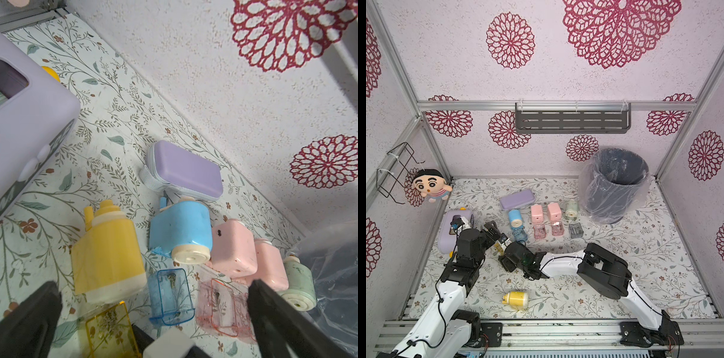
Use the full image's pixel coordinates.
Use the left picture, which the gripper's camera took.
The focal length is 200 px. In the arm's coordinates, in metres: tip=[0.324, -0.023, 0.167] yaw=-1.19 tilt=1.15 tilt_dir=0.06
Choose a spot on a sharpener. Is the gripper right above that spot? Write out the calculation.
Sharpener: pixel (107, 253)
Spot straight below the gripper: (93, 300)
Gap right in the picture ≈ 0.003 m
Gap up in the picture ≈ 0.032 m
Picture right, in the arm's axes = (cos(yaw), sin(yaw)) = (cos(-1.19), sin(-1.19)) = (0.372, -0.928)
Picture up, in the arm's axes = (-sin(yaw), cos(yaw)) = (0.928, 0.372)
Move = gap right × picture right + gap up × picture up = 0.003 × (0.372, -0.928) + 0.032 × (0.928, 0.372) = (0.031, 0.009) m
New position = tip + move = (0.324, -0.023) + (0.031, 0.009) = (0.355, -0.014) m
Distance to move = √(0.031² + 0.009²) = 0.032 m
Lined up (within 0.02 m)? 0.032 ≥ 0.02, so no
